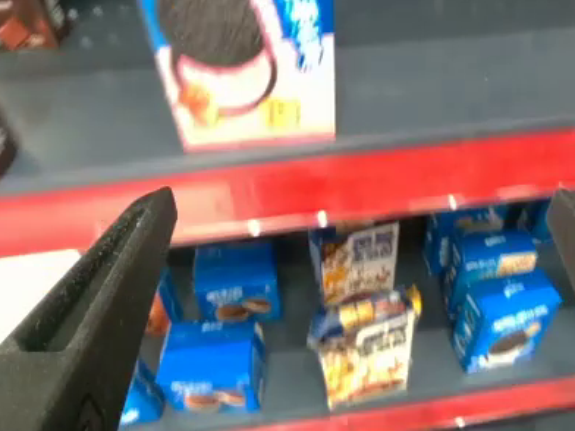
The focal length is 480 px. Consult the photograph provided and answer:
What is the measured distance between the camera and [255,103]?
27.8 cm

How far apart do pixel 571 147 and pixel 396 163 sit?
10.8 centimetres

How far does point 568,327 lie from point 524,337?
0.432 ft

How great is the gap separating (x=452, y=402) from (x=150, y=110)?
47.7 cm

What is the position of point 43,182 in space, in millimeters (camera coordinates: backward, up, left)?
(-287, 19, 139)

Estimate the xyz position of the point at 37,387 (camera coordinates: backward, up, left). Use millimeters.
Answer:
(-74, -26, 37)

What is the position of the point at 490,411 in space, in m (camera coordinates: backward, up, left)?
(-0.584, -0.246, -0.255)

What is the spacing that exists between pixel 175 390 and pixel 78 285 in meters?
0.500

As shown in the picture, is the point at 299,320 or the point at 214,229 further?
the point at 299,320

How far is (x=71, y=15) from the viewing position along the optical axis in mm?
446

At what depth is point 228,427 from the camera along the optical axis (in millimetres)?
568

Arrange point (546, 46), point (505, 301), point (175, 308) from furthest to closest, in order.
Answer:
point (175, 308) > point (505, 301) > point (546, 46)

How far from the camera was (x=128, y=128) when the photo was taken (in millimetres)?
320

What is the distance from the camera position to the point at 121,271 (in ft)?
0.321

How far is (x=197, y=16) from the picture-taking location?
24.6 centimetres

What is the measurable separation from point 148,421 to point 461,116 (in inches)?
19.48

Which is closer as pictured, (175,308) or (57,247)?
(57,247)

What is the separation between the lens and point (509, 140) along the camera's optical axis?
0.283 meters

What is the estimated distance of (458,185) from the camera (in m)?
0.295

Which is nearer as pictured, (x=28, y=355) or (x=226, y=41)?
(x=28, y=355)

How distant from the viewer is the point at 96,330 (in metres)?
0.086

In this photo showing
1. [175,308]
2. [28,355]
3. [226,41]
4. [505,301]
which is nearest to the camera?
[28,355]

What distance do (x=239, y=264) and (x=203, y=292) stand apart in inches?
2.28
